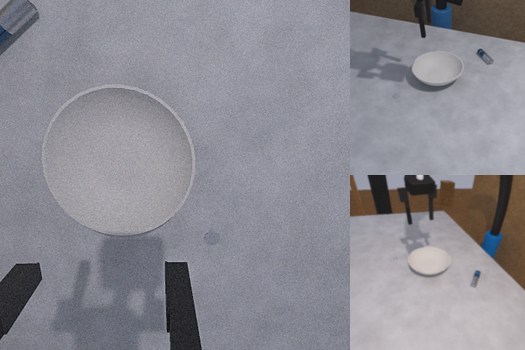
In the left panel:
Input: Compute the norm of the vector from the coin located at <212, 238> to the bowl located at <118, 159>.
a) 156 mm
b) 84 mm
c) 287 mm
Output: a
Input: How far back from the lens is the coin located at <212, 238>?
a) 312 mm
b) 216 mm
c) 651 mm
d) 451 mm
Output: a
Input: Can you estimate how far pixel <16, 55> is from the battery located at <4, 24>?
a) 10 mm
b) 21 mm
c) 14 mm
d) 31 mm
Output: d
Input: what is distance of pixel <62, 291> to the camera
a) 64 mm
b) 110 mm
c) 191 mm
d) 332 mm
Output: d
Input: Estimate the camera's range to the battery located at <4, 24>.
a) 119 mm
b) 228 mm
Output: b
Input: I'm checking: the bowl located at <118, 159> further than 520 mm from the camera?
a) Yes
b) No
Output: b
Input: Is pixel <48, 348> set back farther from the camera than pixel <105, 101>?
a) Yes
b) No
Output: a
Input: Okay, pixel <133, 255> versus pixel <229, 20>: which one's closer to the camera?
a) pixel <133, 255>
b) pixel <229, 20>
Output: b
